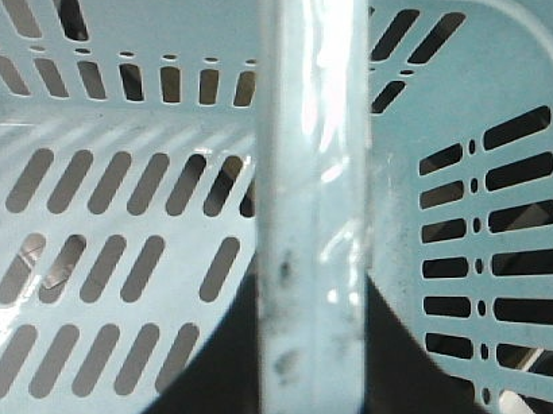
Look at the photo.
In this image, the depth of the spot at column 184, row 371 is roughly 8.7 cm.
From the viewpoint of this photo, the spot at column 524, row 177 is 25.4 cm away.
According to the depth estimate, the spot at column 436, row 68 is 26.0 cm from the camera.
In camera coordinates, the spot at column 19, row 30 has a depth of 25.0 cm.
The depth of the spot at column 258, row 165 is 8.9 cm.
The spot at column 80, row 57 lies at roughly 26.7 cm from the camera.
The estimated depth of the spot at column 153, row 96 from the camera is 30.6 cm.
